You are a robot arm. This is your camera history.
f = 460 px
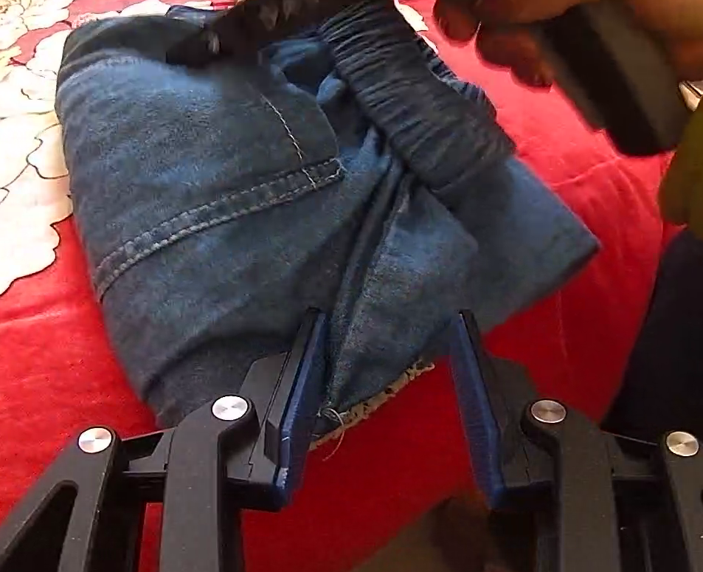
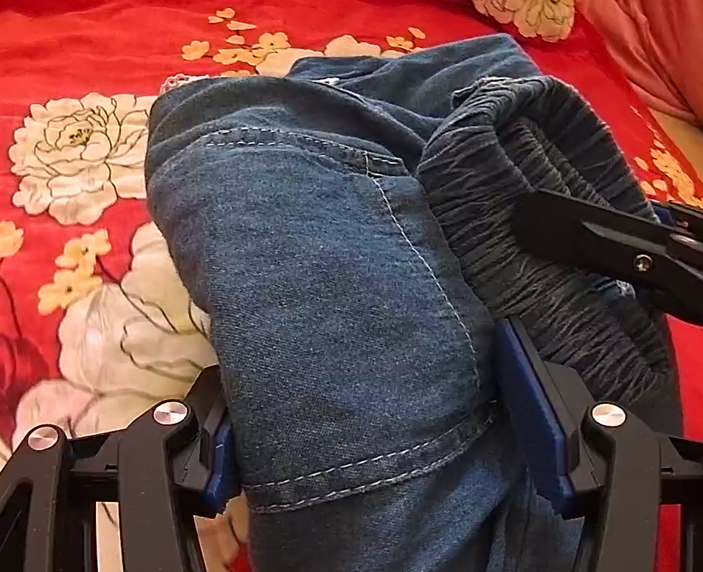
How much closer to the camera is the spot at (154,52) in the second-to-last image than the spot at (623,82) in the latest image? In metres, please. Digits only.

0.277

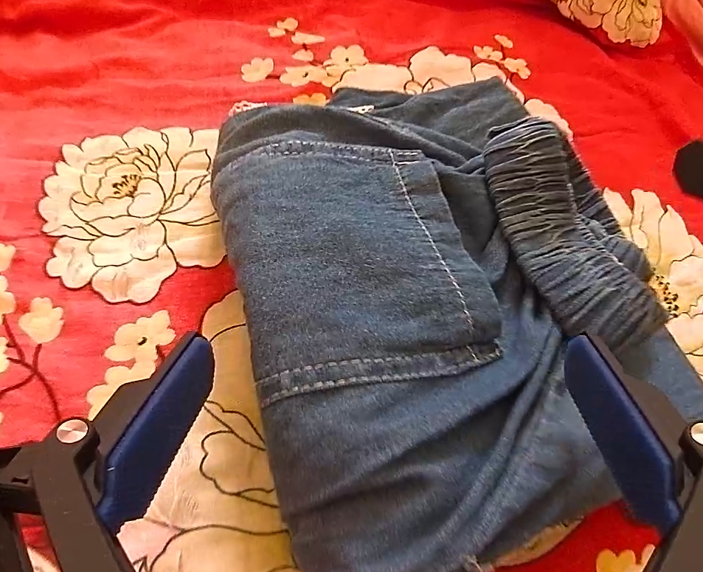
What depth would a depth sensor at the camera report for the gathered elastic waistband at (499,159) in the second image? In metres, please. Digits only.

0.118

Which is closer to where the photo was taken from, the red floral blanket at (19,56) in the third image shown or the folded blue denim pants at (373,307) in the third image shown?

folded blue denim pants

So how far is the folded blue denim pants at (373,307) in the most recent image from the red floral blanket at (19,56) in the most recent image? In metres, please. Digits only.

0.336

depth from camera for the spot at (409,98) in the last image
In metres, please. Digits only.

0.226

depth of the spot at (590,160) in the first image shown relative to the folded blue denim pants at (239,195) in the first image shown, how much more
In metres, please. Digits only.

0.109

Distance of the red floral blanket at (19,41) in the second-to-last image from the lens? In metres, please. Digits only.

0.255

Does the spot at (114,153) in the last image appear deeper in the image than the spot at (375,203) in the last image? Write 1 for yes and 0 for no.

1

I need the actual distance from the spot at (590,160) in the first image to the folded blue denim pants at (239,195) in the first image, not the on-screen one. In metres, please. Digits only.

0.210

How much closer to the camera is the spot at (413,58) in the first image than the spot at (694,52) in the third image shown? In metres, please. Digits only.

0.213

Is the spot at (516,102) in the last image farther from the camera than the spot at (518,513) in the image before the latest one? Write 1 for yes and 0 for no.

1

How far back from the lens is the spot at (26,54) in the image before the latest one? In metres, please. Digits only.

0.249

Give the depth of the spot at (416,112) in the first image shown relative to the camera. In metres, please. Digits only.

0.142

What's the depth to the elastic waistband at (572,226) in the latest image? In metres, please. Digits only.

0.158

